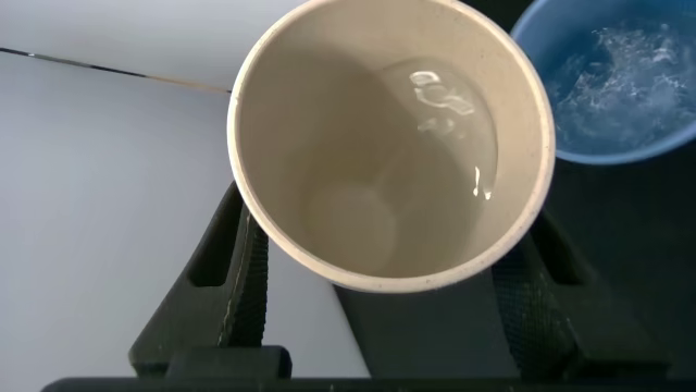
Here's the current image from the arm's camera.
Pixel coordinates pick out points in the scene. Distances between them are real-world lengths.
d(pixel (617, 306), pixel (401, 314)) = 10 in.
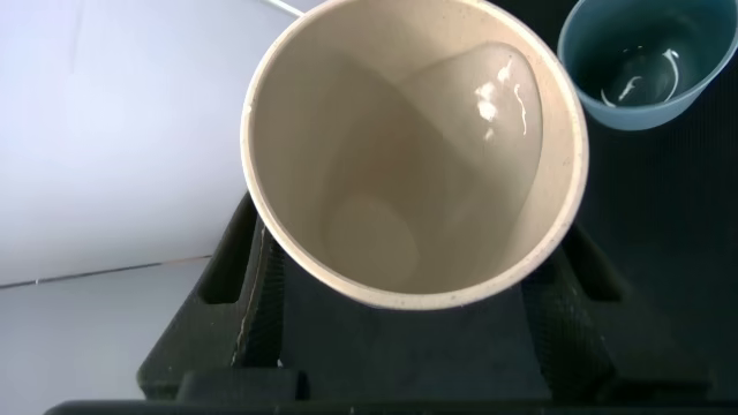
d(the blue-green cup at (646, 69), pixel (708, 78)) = 4 in.
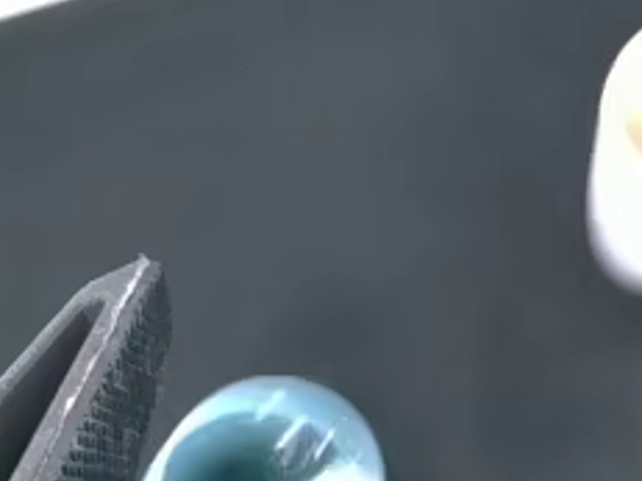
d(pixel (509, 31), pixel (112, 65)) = 8 in.
